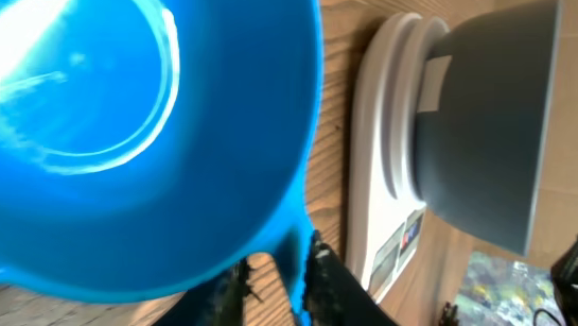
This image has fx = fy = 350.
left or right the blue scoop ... Left
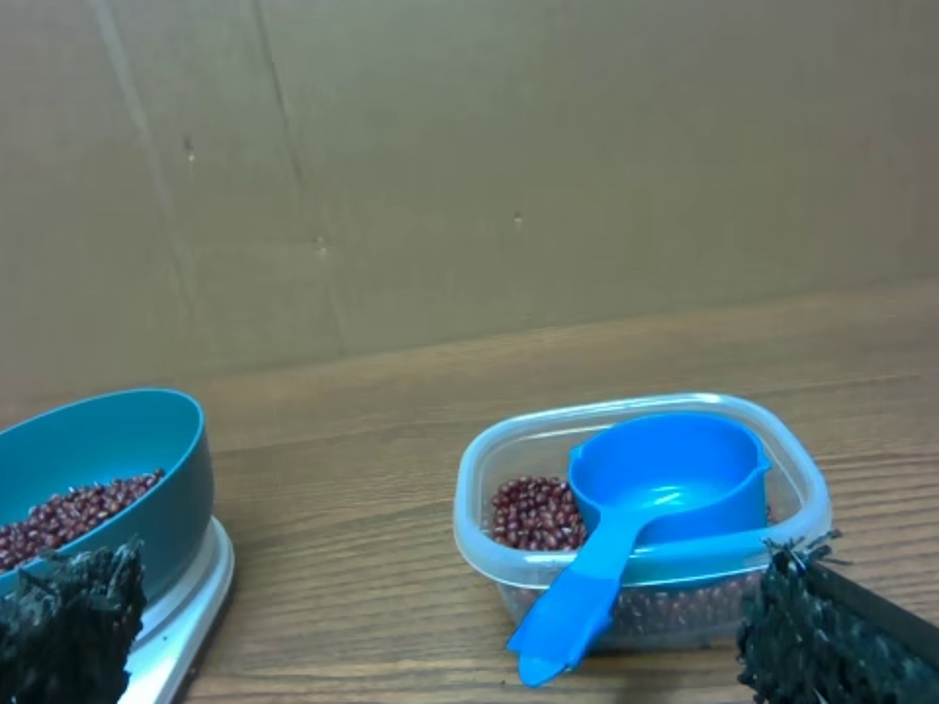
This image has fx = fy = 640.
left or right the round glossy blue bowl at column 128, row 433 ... Left
